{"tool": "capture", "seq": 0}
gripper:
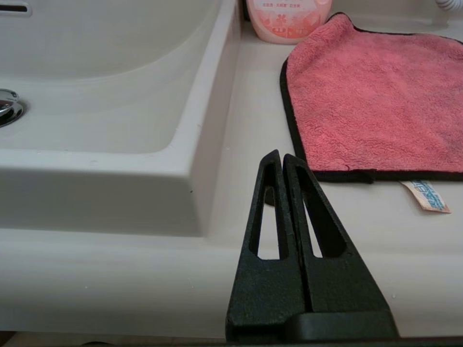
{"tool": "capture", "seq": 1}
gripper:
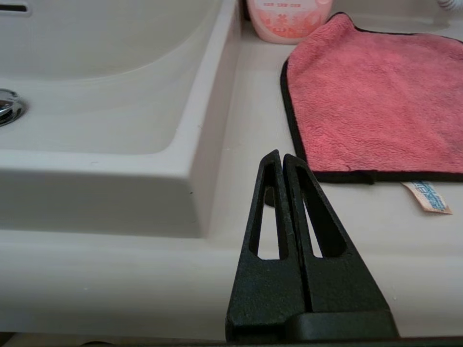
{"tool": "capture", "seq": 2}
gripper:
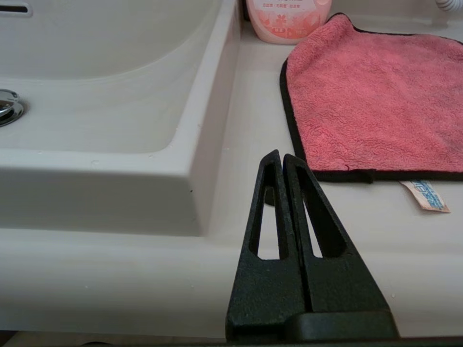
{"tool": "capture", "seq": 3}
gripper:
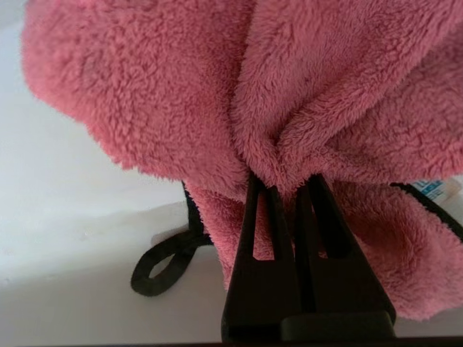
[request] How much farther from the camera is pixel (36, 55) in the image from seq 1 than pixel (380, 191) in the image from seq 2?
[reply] 0.235 m.
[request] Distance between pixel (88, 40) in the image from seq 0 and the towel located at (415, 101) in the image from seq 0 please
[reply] 0.411 m.
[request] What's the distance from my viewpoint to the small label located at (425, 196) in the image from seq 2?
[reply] 0.211 m.
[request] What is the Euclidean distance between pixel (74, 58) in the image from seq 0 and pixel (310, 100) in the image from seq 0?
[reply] 0.334 m.
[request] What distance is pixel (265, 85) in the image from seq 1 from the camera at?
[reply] 0.328 m.
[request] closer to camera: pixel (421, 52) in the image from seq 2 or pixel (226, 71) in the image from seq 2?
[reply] Pixel (226, 71) in the image from seq 2.
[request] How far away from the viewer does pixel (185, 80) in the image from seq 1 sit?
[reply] 0.353 m.
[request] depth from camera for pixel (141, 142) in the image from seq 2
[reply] 0.310 m.
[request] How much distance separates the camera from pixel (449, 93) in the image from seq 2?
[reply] 0.310 m.
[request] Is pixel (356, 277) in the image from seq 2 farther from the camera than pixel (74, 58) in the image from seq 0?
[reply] No.
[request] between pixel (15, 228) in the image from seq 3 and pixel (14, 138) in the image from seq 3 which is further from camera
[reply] Pixel (15, 228) in the image from seq 3.
